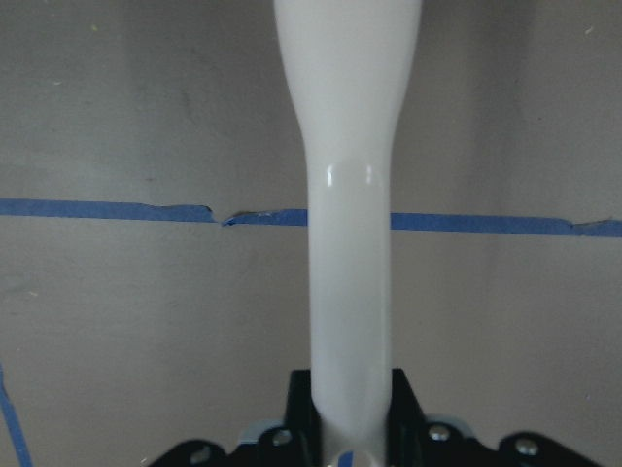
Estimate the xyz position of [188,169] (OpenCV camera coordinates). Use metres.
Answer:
(-0.065, -0.034, 0.236)

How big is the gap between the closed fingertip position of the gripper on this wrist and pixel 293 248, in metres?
0.107

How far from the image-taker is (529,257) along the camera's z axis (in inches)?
9.69

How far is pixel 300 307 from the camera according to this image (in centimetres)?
26.8

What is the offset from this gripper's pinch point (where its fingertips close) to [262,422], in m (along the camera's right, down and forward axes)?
(-0.046, 0.070, 0.148)

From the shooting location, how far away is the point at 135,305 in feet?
0.896

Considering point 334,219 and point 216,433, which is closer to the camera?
point 334,219

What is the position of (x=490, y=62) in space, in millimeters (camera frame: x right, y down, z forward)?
(81, -79, 206)

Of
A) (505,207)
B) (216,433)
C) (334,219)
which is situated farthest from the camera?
(216,433)

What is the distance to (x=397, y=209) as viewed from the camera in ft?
0.784

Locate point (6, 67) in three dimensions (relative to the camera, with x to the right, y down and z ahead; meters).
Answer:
(-0.149, -0.082, 0.218)

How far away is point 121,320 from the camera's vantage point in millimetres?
279

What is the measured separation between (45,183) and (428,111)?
0.204 m

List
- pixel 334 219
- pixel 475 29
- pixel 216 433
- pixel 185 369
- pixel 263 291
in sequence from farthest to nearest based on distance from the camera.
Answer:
pixel 216 433
pixel 185 369
pixel 263 291
pixel 475 29
pixel 334 219

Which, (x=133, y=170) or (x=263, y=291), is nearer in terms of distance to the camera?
(x=133, y=170)

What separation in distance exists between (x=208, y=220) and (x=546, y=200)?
0.179m

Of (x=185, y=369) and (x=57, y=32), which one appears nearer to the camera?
(x=57, y=32)

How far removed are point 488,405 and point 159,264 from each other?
0.738 feet

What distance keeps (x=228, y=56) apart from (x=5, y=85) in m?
0.114

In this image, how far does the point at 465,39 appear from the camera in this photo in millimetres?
203

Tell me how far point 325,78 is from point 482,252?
169mm

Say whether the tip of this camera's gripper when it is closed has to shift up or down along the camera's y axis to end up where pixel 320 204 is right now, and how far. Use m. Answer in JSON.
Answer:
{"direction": "up", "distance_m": 0.066}

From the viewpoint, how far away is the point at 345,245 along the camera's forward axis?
11.9 cm

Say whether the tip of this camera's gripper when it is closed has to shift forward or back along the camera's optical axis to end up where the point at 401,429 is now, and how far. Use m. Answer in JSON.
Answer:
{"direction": "back", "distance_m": 0.038}

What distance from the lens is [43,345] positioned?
0.290 meters

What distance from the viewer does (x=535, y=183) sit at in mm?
229

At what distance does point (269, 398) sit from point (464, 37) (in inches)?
9.43
